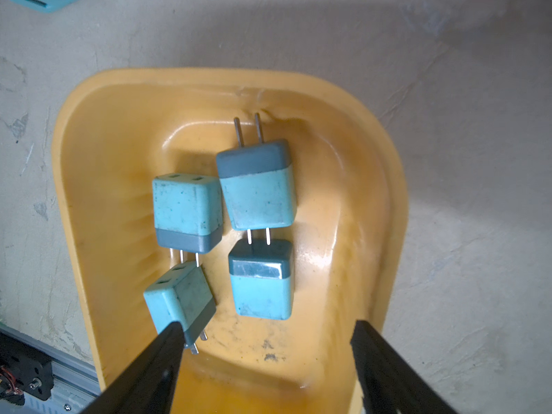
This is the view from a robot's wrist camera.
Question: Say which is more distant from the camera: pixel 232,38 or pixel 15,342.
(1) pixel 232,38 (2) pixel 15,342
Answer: 2

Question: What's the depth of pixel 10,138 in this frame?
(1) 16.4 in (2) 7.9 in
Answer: 2

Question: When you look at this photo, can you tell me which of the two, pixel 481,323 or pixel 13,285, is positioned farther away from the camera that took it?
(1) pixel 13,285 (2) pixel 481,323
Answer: 1

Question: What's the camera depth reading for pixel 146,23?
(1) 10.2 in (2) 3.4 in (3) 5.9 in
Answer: 3

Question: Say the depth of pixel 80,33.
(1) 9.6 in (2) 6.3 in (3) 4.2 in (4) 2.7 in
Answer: 2

